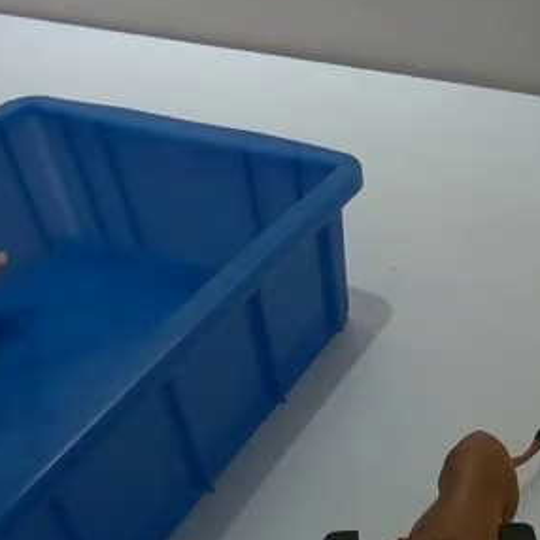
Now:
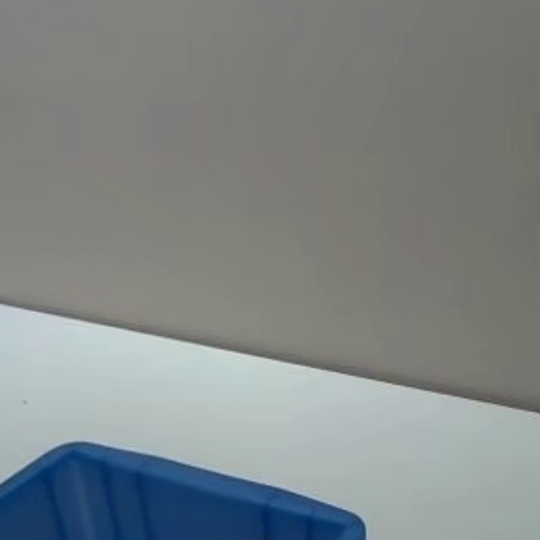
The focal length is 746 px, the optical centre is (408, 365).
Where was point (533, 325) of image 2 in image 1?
out of view
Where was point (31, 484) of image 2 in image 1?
out of view
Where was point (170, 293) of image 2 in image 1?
out of view
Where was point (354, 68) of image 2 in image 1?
out of view
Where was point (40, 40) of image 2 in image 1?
out of view
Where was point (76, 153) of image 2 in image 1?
out of view
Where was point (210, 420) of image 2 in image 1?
[206, 115]
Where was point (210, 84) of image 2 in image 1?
out of view
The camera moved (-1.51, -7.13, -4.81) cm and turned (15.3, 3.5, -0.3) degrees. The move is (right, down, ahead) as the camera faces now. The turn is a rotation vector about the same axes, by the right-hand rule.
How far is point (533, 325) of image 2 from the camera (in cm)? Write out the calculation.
In image 1: out of view, so can't triangulate
Estimated depth ≈ 53.6 cm
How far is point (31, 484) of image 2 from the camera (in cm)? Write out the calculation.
In image 1: out of view, so can't triangulate
Estimated depth ≈ 36.5 cm
